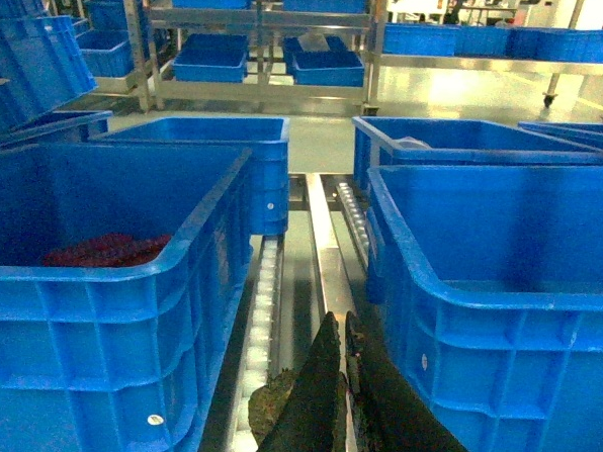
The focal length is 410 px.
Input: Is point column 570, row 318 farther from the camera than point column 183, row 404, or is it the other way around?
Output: point column 183, row 404
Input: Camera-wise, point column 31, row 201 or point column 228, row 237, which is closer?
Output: point column 228, row 237
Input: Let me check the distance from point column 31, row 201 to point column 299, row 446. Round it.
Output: approximately 0.66 m
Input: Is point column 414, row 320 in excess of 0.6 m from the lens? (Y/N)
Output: N
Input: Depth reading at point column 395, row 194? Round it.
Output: approximately 0.52 m
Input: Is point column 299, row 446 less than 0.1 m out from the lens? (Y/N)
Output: Y
